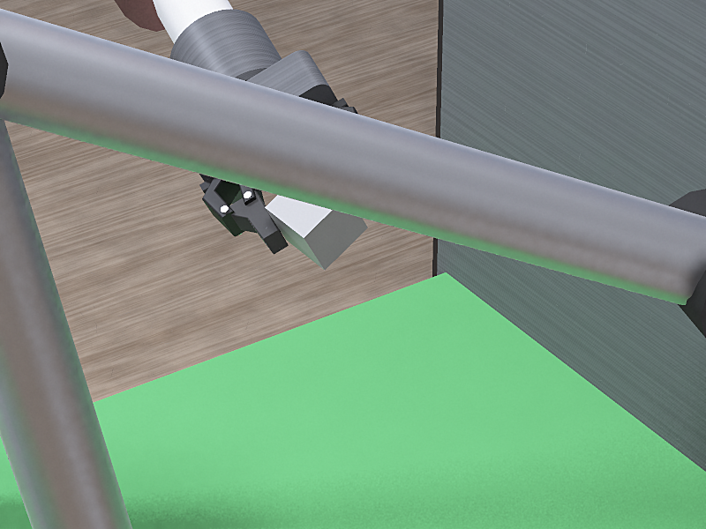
Q: In this photo, does the point at (266, 209) lie less than 9 ft from the point the shot was taken from? Return JSON.
A: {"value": true}
Q: How far away does the block located at (315, 228) sit from the point where this was shot, in feet? Return JSON.
A: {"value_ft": 4.3}
Q: Let me know the depth of the point at (41, 60). Measure in feet. Return JSON.
A: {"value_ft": 3.6}
